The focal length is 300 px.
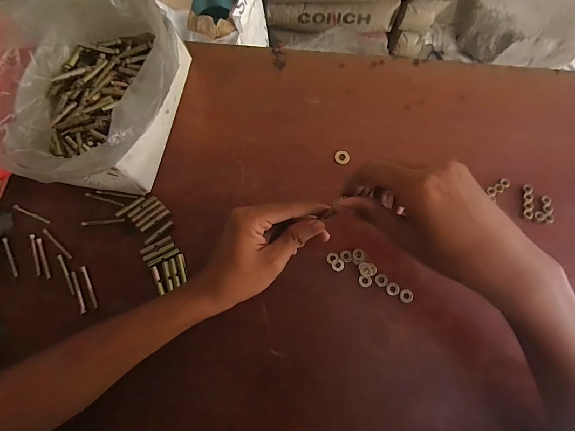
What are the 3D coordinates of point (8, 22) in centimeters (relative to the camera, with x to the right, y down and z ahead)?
(-27.5, -19.0, 29.6)

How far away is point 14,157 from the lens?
0.936 ft

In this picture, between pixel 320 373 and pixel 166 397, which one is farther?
pixel 320 373

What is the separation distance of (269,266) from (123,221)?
185mm

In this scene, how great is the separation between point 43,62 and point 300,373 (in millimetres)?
434

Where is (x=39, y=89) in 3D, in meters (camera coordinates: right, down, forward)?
(-0.271, -0.138, 0.328)

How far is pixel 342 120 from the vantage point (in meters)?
0.371

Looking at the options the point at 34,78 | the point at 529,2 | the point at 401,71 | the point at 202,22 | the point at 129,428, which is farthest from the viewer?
the point at 529,2

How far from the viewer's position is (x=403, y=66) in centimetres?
38.9

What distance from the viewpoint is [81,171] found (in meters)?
0.265

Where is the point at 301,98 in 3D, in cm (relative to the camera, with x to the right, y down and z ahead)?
(1.8, -14.9, 38.3)

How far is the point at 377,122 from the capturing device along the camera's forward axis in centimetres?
36.8

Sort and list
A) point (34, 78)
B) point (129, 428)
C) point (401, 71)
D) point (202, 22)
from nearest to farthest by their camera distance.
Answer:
point (129, 428)
point (34, 78)
point (401, 71)
point (202, 22)

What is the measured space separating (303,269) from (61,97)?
342 millimetres

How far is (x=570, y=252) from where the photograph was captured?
1.079 ft

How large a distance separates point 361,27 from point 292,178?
0.863 m

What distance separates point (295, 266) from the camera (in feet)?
1.061

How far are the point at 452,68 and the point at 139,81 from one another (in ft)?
1.232

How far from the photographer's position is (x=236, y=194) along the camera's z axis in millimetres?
349

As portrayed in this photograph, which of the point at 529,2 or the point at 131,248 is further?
the point at 529,2

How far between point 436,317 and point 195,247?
266 millimetres

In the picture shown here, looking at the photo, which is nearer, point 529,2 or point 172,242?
point 172,242

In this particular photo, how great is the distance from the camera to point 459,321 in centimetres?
31.1
